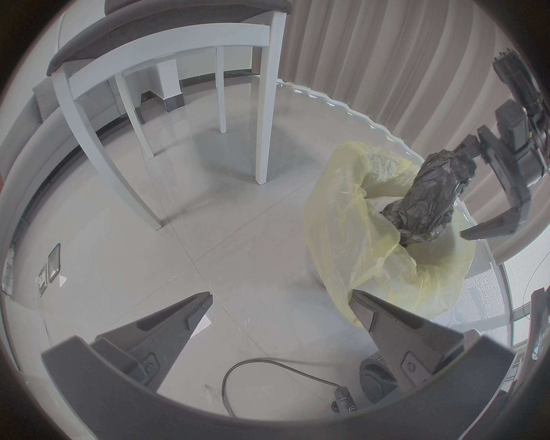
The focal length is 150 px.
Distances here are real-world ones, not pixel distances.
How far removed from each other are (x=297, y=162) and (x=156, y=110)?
1.101m

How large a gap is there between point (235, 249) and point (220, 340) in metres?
0.207

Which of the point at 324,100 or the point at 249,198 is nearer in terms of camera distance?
the point at 249,198

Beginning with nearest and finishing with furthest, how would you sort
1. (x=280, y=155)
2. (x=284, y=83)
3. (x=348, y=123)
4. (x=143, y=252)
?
1. (x=143, y=252)
2. (x=280, y=155)
3. (x=348, y=123)
4. (x=284, y=83)

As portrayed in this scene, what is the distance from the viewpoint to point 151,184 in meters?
0.406

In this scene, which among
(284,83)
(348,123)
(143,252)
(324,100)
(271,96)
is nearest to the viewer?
(271,96)

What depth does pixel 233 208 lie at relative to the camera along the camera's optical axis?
15.83 inches

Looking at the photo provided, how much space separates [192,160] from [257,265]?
43.9cm

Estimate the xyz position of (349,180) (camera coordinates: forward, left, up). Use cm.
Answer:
(15.5, -8.7, 4.5)

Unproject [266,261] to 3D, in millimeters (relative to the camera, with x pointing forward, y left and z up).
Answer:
(343, 19, -99)

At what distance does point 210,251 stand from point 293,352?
0.297 m

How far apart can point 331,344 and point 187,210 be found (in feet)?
1.640

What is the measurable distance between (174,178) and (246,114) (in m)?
0.559

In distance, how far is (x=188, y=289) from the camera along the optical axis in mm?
285

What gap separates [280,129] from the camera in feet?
2.144

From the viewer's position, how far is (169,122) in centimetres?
62.2

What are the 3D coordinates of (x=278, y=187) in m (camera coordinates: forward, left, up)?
(0.460, -0.015, 0.102)

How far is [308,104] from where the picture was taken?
3.061ft

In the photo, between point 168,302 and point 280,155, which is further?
point 280,155

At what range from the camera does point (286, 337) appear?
0.866ft

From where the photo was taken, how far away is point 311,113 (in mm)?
838

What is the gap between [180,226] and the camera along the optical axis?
355 millimetres

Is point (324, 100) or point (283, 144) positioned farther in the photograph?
point (324, 100)
